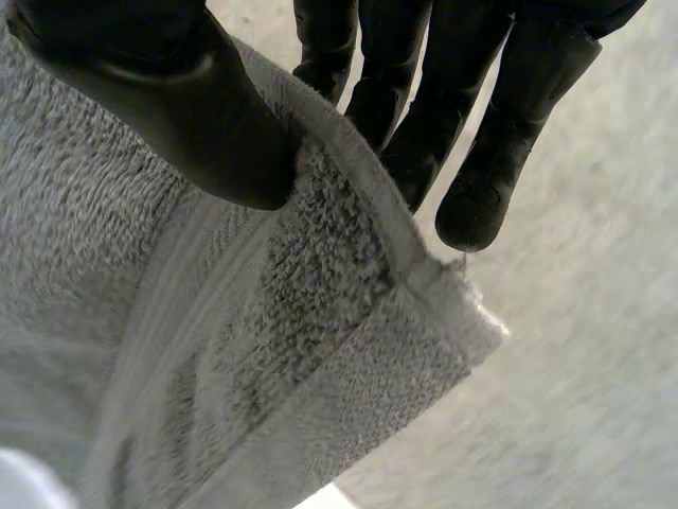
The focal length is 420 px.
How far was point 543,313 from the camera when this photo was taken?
0.629 m

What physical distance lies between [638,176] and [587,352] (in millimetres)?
270

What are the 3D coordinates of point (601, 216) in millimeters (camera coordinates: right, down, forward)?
(395, -51, 615)

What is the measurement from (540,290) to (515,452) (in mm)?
253

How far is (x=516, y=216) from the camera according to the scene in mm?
635

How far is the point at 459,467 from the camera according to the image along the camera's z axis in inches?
25.64

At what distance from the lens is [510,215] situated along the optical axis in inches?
25.01

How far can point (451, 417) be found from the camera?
653 millimetres

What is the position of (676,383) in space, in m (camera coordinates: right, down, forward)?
(0.494, 0.192, 0.599)

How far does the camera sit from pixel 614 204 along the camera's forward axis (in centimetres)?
61.2

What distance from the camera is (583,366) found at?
24.37 inches

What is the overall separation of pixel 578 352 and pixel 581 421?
10.3 centimetres

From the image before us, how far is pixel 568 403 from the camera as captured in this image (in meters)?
0.623

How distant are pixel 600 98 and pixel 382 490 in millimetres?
696

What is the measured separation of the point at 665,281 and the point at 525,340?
8.42 inches

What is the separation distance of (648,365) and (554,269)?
0.624 ft

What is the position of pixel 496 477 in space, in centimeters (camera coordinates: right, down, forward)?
(25.0, 35.1, 64.2)

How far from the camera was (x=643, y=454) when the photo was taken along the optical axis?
60.6 centimetres
